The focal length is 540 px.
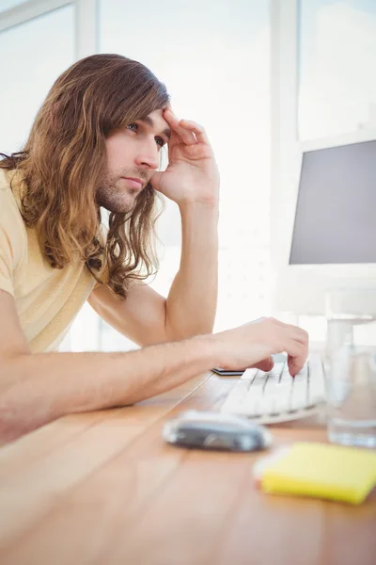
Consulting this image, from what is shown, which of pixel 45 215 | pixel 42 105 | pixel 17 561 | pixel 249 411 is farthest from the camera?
pixel 42 105

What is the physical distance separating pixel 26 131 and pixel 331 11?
1951 millimetres

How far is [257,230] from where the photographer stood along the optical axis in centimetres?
257

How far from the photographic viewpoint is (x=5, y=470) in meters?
0.52

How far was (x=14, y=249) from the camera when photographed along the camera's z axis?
1.12 meters

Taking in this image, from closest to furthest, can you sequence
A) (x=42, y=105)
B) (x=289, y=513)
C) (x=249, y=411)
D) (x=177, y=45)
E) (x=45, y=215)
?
(x=289, y=513)
(x=249, y=411)
(x=45, y=215)
(x=42, y=105)
(x=177, y=45)

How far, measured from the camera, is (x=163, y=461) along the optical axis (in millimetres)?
536

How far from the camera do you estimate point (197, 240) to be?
4.92ft

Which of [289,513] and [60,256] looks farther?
[60,256]

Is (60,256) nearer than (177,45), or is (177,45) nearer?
(60,256)

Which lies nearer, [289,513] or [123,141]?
[289,513]

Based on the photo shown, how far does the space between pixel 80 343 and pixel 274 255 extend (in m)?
1.39

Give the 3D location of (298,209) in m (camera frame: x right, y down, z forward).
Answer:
(0.30, -0.20, 1.46)

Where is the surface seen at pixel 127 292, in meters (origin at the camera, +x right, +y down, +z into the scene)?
(-0.17, 0.03, 1.53)

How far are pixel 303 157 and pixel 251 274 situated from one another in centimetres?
119

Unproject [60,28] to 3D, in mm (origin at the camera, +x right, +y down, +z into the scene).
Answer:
(-763, -1517, 3229)

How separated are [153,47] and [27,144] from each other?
165cm

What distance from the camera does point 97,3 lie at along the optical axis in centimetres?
307

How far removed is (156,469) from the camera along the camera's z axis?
515 mm

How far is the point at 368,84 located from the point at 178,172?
1.13 metres

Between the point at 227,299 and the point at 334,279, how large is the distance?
1376mm

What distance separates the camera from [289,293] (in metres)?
1.45

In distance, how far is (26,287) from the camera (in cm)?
125
